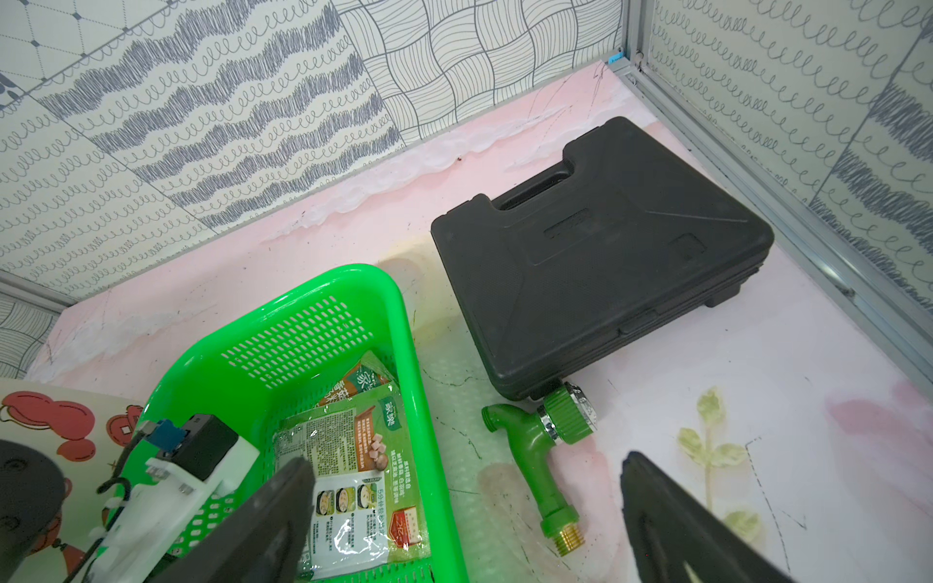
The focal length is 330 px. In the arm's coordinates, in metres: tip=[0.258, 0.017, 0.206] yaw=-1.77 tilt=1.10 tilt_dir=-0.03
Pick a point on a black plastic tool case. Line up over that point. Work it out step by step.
Black plastic tool case: at (617, 241)
Going straight down, the gripper lands at: (540, 506)
Error right in the image: about 0.090 m
Error up in the image: about 0.167 m
Image right, in the arm's axes = (cos(yaw), sin(yaw)) = (cos(-1.77), sin(-1.77)) = (-0.198, -0.980)
Image up, in the arm's axes = (-sin(yaw), cos(yaw)) = (0.980, -0.198)
Move = error right * image right + error up * image up = 0.090 * (-0.198, -0.980) + 0.167 * (0.980, -0.198) = (0.146, -0.121) m
Target = tip + move = (0.258, 0.017) + (0.146, -0.121) = (0.404, -0.104) m
Length of the move = sqrt(0.146^2 + (-0.121)^2) = 0.190 m
Already lined up (within 0.02 m)? 0.190 >= 0.02, so no
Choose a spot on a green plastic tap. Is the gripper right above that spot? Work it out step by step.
Green plastic tap: at (561, 420)
Going straight down, the gripper lands at: (540, 506)
Error right in the image: about 0.024 m
Error up in the image: about 0.050 m
Image right, in the arm's axes = (cos(yaw), sin(yaw)) = (cos(-1.77), sin(-1.77)) = (-0.198, -0.980)
Image up, in the arm's axes = (-sin(yaw), cos(yaw)) = (0.980, -0.198)
Move = error right * image right + error up * image up = 0.024 * (-0.198, -0.980) + 0.050 * (0.980, -0.198) = (0.044, -0.033) m
Target = tip + move = (0.258, 0.017) + (0.044, -0.033) = (0.302, -0.016) m
Length of the move = sqrt(0.044^2 + (-0.033)^2) = 0.055 m
Lined up (within 0.02 m)? 0.055 >= 0.02, so no
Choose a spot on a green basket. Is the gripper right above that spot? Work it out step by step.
Green basket: at (260, 371)
Going straight down, the gripper lands at: (540, 506)
Error right in the image: about -0.277 m
Error up in the image: about 0.114 m
Image right, in the arm's axes = (cos(yaw), sin(yaw)) = (cos(-1.77), sin(-1.77)) = (-0.198, -0.980)
Image up, in the arm's axes = (-sin(yaw), cos(yaw)) = (0.980, -0.198)
Move = error right * image right + error up * image up = -0.277 * (-0.198, -0.980) + 0.114 * (0.980, -0.198) = (0.167, 0.249) m
Target = tip + move = (0.258, 0.017) + (0.167, 0.249) = (0.425, 0.266) m
Length of the move = sqrt(0.167^2 + 0.249^2) = 0.300 m
Lined up (within 0.02 m)? 0.300 >= 0.02, so no
